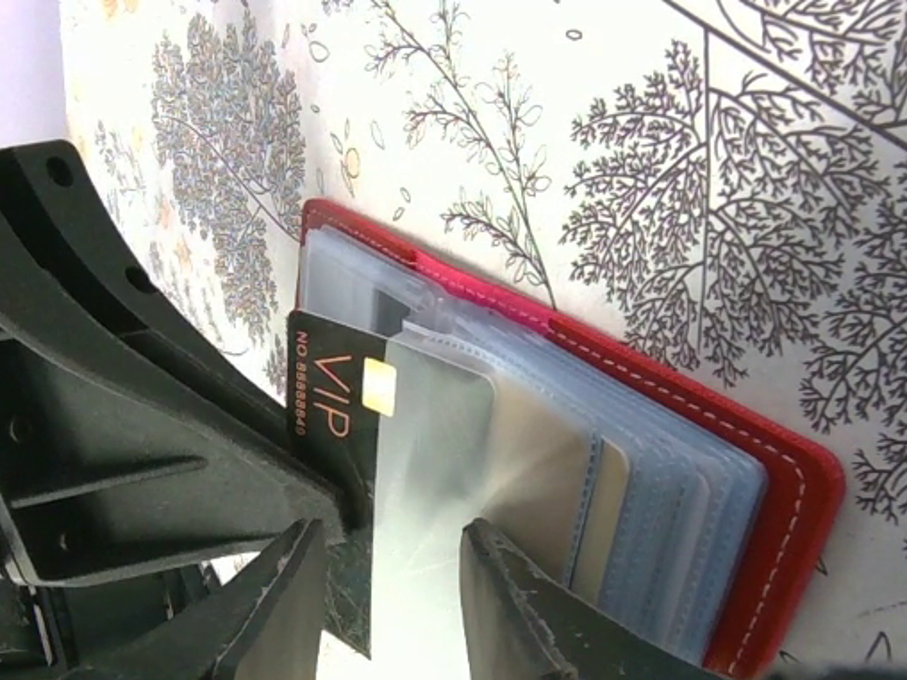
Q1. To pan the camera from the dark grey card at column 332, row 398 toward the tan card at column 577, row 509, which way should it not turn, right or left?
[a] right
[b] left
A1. b

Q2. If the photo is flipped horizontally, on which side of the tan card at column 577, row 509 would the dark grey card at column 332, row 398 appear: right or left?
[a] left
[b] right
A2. b

